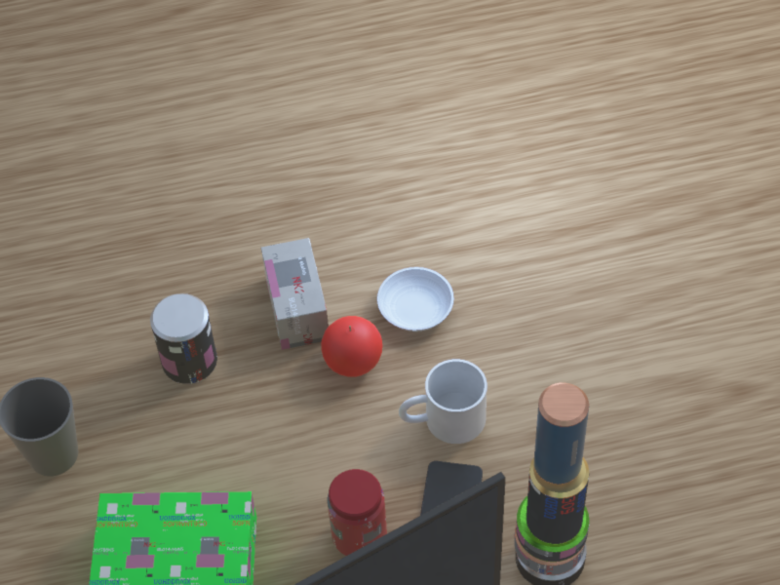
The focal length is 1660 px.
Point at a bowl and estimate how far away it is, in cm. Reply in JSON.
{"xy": [415, 298], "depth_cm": 225.2}
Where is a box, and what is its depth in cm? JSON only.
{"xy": [294, 292], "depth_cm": 218.2}
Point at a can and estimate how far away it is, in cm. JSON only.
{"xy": [561, 433], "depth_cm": 173.7}
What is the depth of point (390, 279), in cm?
224.8
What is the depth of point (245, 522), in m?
1.996
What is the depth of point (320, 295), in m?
2.178
